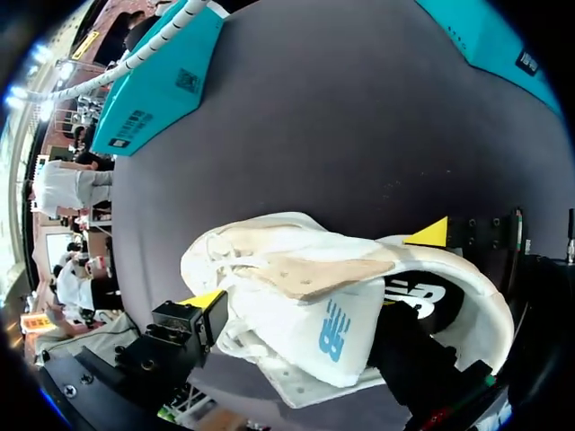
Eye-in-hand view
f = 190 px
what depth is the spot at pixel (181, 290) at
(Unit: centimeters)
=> 28.1 centimeters
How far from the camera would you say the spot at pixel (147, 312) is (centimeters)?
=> 37.5 centimeters
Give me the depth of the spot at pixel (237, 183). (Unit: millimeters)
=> 217 millimeters
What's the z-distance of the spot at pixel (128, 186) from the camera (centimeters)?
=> 39.3 centimeters
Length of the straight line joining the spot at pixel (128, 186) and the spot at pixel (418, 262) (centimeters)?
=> 60.9 centimeters
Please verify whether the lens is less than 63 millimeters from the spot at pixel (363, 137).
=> No
